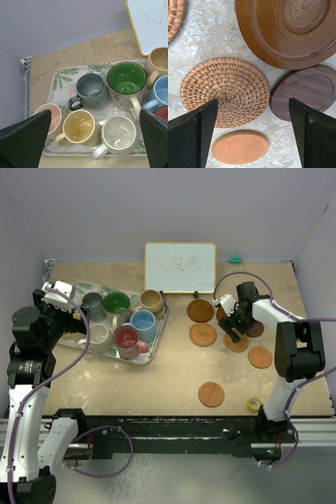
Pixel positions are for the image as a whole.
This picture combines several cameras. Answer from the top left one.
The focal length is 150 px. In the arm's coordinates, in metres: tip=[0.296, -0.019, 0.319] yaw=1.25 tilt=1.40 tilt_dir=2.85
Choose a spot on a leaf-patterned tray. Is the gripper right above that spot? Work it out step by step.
Leaf-patterned tray: pixel (55, 81)
Where the gripper would land: (116, 149)
Gap right in the image ≈ -0.222 m
Gap up in the image ≈ 0.263 m
Image right, in the arm's axes = (cos(yaw), sin(yaw)) = (cos(1.25), sin(1.25)) = (0.315, 0.949)
Image up, in the arm's axes = (-sin(yaw), cos(yaw)) = (-0.949, 0.315)
Move = gap right · image right + gap up · image up = -0.222 · (0.315, 0.949) + 0.263 · (-0.949, 0.315) = (-0.320, -0.128) m
Target = tip + move = (0.296, -0.019) + (-0.320, -0.128) = (-0.024, -0.147) m
Length of the move = √((-0.320)² + (-0.128)²) = 0.345 m
Lined up (within 0.02 m)? 0.345 ≥ 0.02, so no
